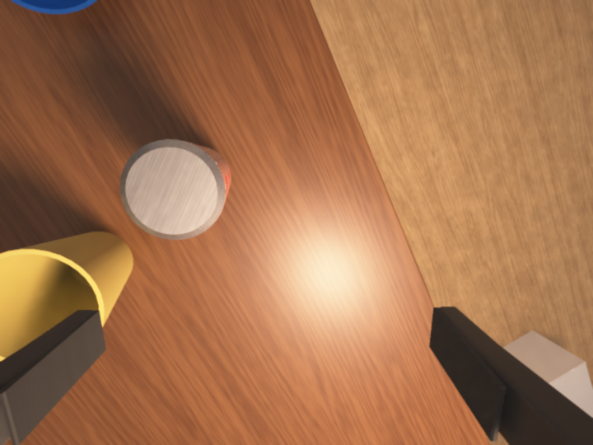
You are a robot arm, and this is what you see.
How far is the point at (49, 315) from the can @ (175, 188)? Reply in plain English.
Somewhere around 17.2 centimeters.
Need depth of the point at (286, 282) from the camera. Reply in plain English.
Its depth is about 32.9 centimeters.
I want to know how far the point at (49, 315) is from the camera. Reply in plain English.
It's 24.5 centimeters away.
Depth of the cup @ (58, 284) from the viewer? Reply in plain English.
About 26.8 centimeters from the camera.
